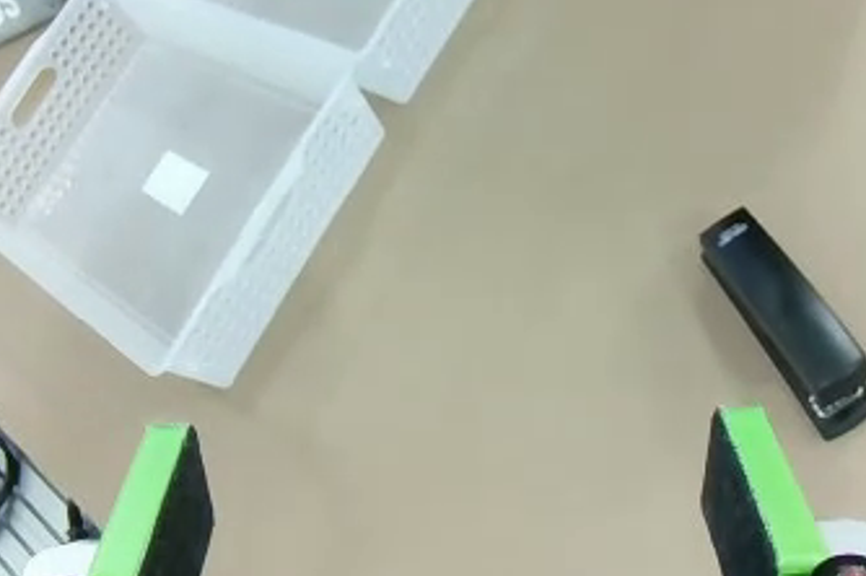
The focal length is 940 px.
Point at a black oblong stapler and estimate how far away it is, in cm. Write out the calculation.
Position in the image: (794, 323)
Opposite edges: (760, 341), (823, 299)
Size in the image = √((823 − 760)² + (341 − 299)²) = 76 px
Real size ≈ 3.4 cm
Distance from the camera = focal length × real size / size in the image = 940 × 3.4 / 76 = 42.1 cm
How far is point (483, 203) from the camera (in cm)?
55.5
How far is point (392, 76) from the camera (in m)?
0.58
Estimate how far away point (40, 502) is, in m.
0.74
